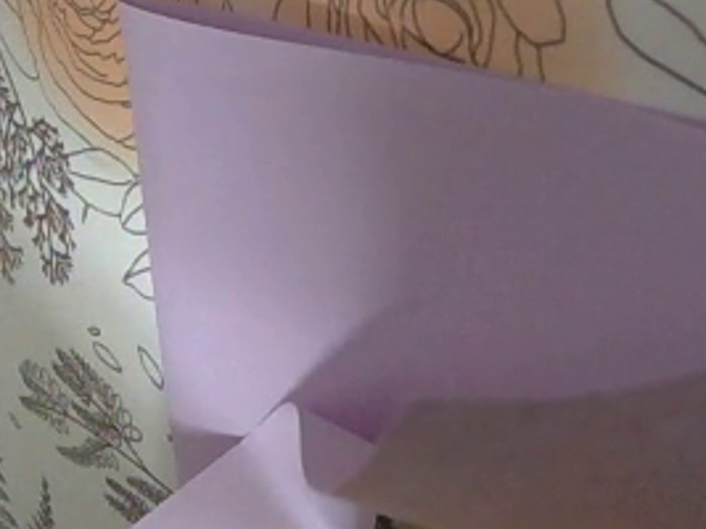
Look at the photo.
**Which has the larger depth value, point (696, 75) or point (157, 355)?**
point (157, 355)

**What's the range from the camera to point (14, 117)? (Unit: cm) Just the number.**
12.5

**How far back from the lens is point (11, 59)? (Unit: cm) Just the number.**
12.1

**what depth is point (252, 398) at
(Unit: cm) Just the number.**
10.6

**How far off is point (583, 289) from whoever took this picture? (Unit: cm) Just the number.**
7.1

